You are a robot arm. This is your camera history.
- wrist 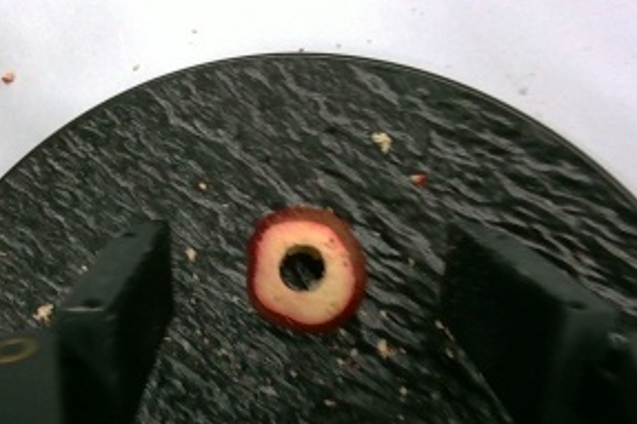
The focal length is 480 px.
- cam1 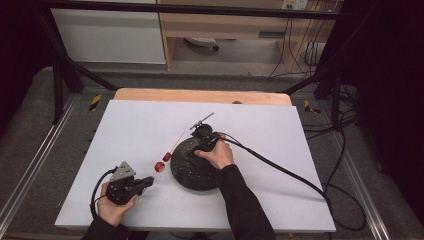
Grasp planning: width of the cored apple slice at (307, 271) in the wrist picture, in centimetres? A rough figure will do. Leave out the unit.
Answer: 3
